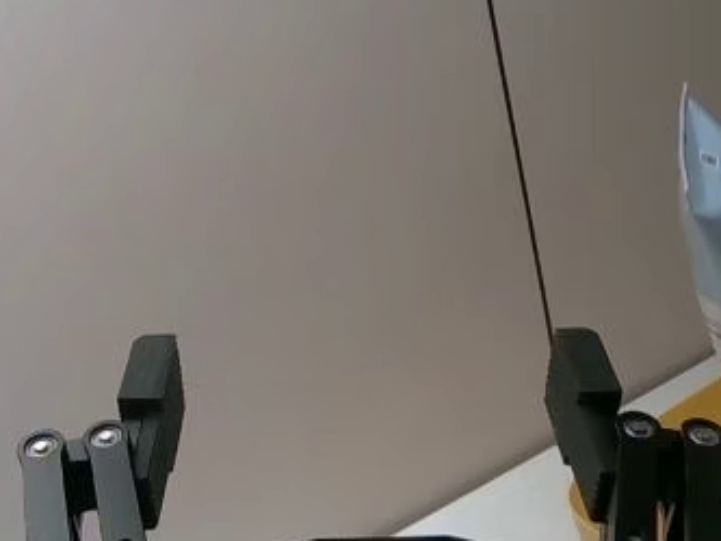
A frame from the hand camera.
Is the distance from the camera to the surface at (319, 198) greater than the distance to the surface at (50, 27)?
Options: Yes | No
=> Yes
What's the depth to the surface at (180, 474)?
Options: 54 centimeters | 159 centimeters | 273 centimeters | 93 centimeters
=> 54 centimeters
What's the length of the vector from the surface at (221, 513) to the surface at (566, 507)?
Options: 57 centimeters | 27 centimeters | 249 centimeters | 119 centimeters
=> 27 centimeters
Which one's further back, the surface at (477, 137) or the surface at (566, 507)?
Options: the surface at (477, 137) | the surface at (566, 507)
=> the surface at (566, 507)
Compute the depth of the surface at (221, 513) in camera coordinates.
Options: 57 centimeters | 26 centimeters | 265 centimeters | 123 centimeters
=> 57 centimeters
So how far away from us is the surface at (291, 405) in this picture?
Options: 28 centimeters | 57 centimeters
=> 57 centimeters
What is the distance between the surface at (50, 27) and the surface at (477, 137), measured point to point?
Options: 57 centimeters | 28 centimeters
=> 28 centimeters
